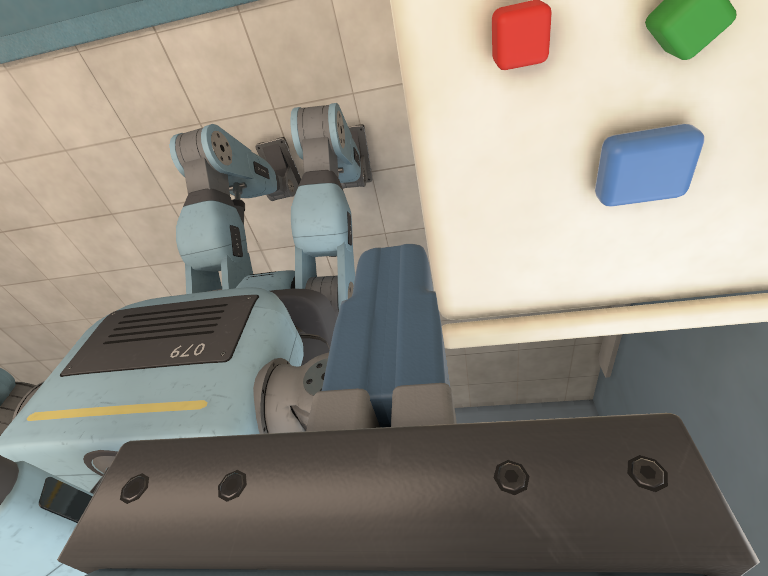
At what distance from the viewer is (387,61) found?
1.361 m

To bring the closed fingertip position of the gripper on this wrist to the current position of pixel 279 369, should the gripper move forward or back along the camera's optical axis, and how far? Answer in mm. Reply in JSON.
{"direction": "forward", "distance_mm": 448}

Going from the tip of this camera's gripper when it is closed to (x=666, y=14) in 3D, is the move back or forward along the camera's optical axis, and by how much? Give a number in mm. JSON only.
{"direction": "forward", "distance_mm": 319}

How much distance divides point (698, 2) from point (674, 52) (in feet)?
0.166

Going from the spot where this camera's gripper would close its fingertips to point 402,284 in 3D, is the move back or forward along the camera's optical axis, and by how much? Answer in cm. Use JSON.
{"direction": "back", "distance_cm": 2.8}

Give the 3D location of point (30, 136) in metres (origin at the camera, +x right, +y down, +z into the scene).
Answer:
(-1.403, -0.601, 1.600)

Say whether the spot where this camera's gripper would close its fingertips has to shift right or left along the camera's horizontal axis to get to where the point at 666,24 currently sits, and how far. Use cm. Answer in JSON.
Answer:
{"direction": "right", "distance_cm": 30.7}

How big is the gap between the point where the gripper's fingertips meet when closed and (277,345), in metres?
0.531

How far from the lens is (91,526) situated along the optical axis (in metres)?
0.064

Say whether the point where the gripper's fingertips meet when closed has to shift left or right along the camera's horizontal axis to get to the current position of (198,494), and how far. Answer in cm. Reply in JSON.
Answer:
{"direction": "left", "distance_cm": 3.5}

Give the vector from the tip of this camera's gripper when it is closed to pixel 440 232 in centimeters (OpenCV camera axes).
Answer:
(9.3, -9.9, 57.5)

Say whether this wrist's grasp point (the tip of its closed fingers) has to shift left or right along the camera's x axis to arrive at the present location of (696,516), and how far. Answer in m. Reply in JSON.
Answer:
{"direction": "right", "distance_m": 0.033}

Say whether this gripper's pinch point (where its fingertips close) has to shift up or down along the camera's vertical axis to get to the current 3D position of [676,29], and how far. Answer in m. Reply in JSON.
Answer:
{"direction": "up", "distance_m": 0.287}

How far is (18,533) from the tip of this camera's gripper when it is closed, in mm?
462

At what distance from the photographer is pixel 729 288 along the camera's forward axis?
752 millimetres

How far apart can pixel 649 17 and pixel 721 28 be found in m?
0.074

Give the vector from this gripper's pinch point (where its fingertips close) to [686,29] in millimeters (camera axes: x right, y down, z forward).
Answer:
(328, -287, 314)

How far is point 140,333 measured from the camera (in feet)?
2.154

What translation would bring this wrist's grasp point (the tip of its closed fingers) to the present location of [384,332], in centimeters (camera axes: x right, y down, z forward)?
(-0.6, 0.9, -3.8)

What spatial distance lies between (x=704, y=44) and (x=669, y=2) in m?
0.062
